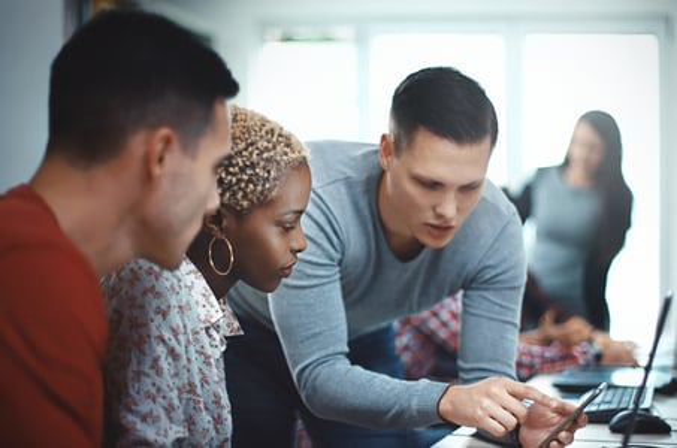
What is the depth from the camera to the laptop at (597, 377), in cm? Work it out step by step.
Edges: (553, 384), (672, 295)
True span across the line of sight ≈ 30.6 cm
Span in the image = √((672 - 553)² + (384 - 295)²) = 149 px
Focal length ≈ 960 px
Depth = focal length · true span / span in the image = 960 · 30.6 / 149 = 197.2 cm
